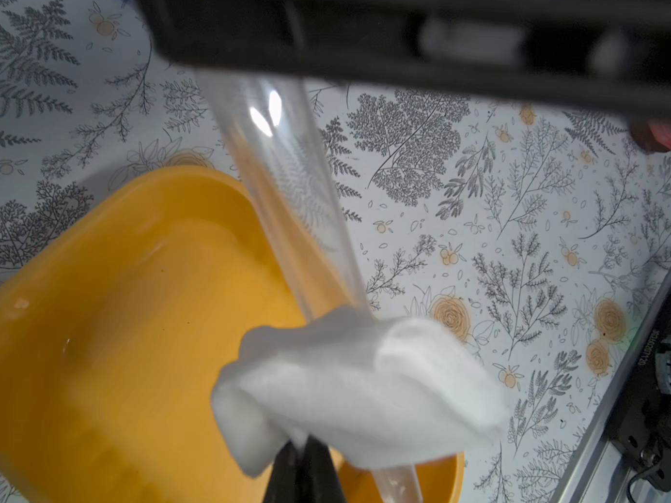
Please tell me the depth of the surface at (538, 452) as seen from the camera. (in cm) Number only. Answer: 29.2
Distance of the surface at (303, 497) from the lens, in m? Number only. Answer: 0.073
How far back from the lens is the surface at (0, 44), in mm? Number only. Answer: 209
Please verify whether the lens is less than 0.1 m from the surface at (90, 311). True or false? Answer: False
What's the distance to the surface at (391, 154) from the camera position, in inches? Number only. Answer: 12.1
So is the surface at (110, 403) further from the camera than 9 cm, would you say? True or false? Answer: True
